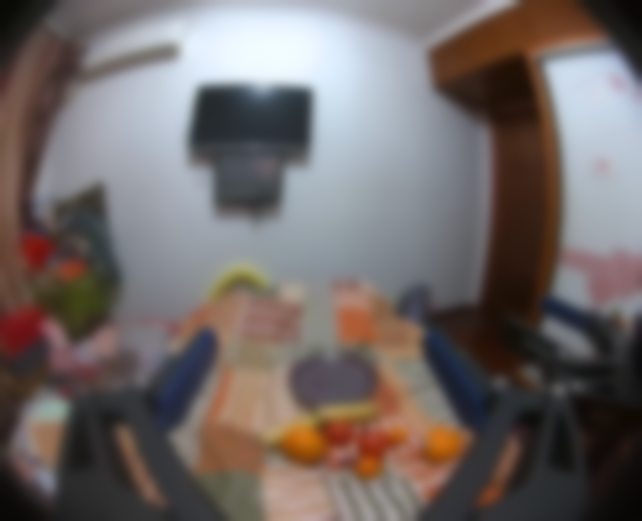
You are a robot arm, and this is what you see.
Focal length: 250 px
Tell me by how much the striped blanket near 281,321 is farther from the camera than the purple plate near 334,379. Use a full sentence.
Along the optical axis, the striped blanket near 281,321 is offset behind the purple plate near 334,379 by 19.7 cm.
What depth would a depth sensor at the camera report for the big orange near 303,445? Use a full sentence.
Looking through the camera, the big orange near 303,445 is about 26.7 cm away.
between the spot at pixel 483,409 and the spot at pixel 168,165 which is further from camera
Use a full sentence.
In terms of distance to the camera, between the spot at pixel 483,409 and the spot at pixel 168,165 the larger belongs to the spot at pixel 168,165.
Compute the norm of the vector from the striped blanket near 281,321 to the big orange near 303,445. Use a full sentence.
Taking depth into account, the striped blanket near 281,321 and the big orange near 303,445 are 44.2 cm apart.
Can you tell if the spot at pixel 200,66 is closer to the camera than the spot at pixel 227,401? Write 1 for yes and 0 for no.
0
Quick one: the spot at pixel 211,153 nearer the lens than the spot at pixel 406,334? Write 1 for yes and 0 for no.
0
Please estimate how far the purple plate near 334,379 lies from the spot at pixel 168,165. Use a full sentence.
The distance of the purple plate near 334,379 from the spot at pixel 168,165 is about 145.5 cm.
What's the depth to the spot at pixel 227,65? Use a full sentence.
The z-distance from the camera to the spot at pixel 227,65 is 115.6 cm.
